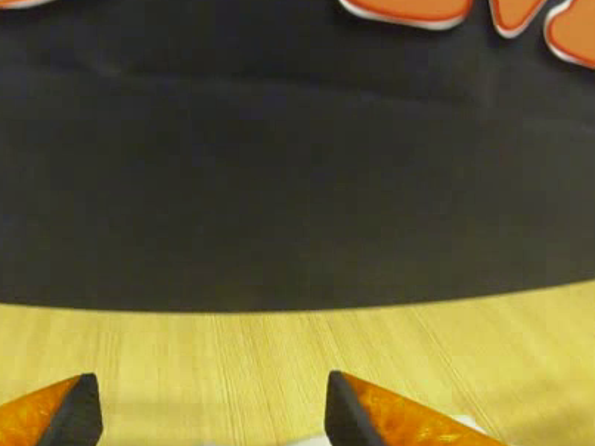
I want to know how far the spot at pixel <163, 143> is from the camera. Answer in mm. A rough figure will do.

340

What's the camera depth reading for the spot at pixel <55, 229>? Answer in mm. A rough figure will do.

371

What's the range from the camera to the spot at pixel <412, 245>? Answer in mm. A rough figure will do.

475

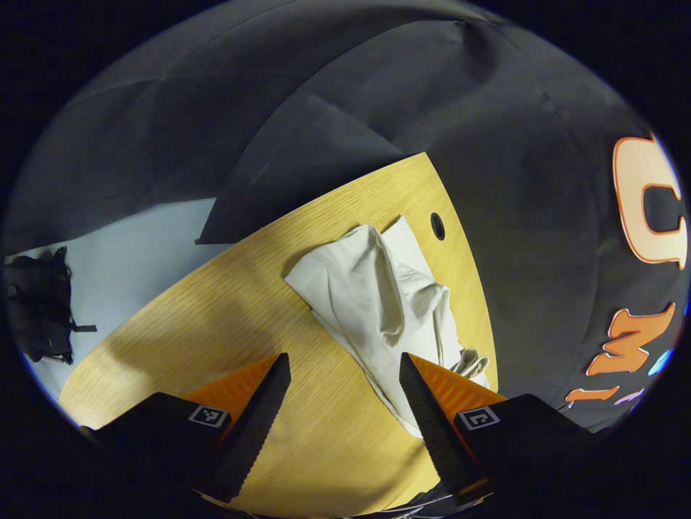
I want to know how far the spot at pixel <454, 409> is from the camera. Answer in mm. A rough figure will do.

73

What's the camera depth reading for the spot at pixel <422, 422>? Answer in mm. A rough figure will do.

83

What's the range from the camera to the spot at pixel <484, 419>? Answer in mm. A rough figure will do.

55

